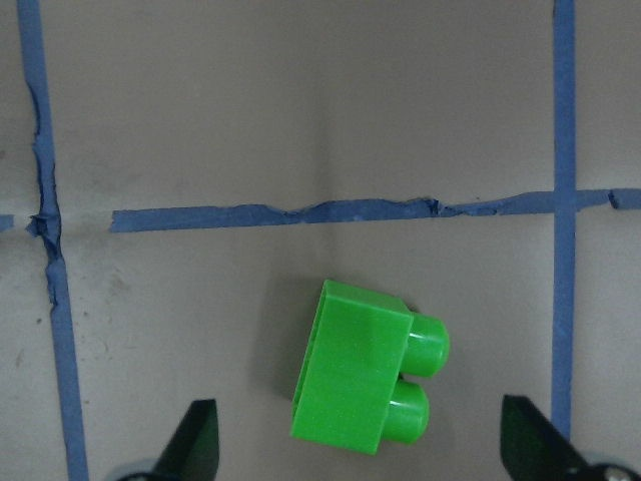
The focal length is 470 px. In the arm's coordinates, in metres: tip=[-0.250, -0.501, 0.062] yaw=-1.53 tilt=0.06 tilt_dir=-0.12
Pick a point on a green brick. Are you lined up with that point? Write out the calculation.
Green brick: pixel (365, 376)
Spot straight below the gripper: (350, 378)
Gap right in the image ≈ 0.006 m
Gap up in the image ≈ 0.001 m
Image right, in the arm's axes = (cos(yaw), sin(yaw)) = (cos(-1.53), sin(-1.53)) = (0.041, -0.999)
Image up, in the arm's axes = (-sin(yaw), cos(yaw)) = (0.999, 0.041)
Move = gap right * image right + gap up * image up = 0.006 * (0.041, -0.999) + 0.001 * (0.999, 0.041) = (0.001, -0.006) m
New position = tip + move = (-0.250, -0.501) + (0.001, -0.006) = (-0.249, -0.507) m
Distance to move = sqrt(0.001^2 + (-0.006)^2) = 0.006 m
Lined up (within 0.02 m)? 0.006 < 0.02, so yes
